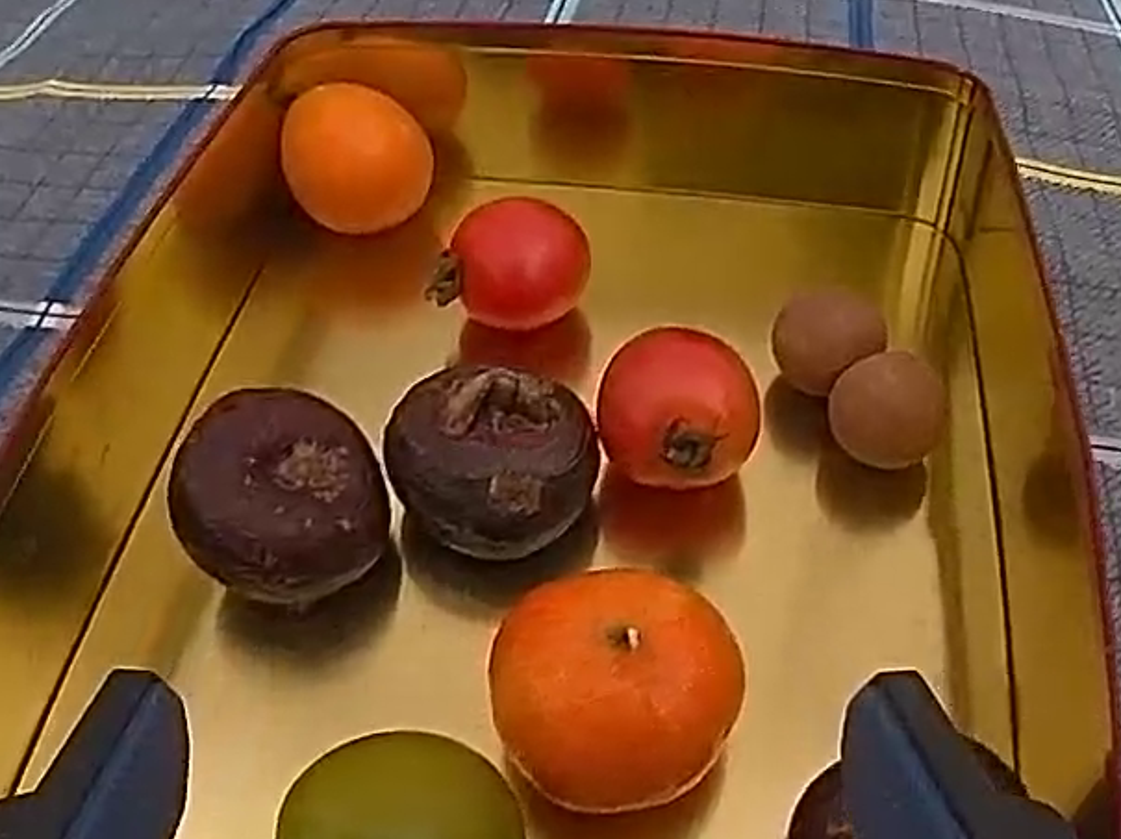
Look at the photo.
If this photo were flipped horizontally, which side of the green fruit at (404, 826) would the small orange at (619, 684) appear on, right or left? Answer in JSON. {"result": "left"}
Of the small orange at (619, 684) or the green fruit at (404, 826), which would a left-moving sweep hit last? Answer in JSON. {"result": "the green fruit"}
